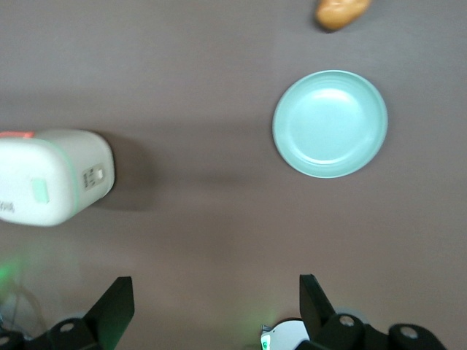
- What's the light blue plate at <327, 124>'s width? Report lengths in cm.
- 20.2 centimetres
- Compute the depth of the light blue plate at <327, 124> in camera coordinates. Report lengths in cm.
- 52.7 centimetres
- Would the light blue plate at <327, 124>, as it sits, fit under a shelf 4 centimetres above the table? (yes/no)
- Yes
